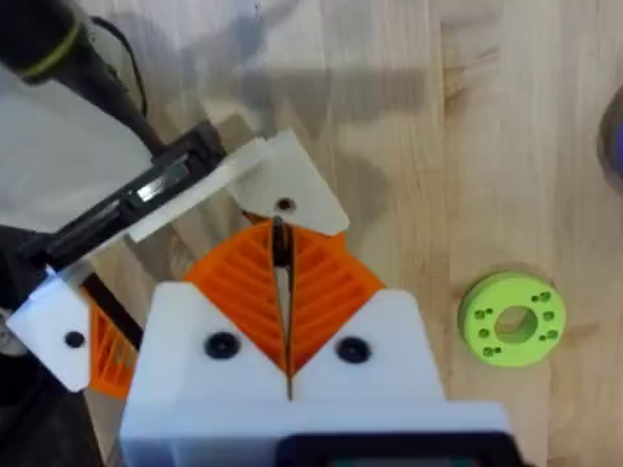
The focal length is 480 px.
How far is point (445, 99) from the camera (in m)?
0.382
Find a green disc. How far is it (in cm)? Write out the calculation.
Location: (510, 345)
Endpoints: (476, 355), (546, 284)
Span in the image = sqrt((546 - 476)^2 + (355 - 284)^2) = 100 px
Physical span ≈ 8.6 cm
Depth = focal length * physical span / span in the image = 480 * 8.6 / 100 = 41.3 cm
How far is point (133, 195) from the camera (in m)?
0.207
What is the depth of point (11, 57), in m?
0.109
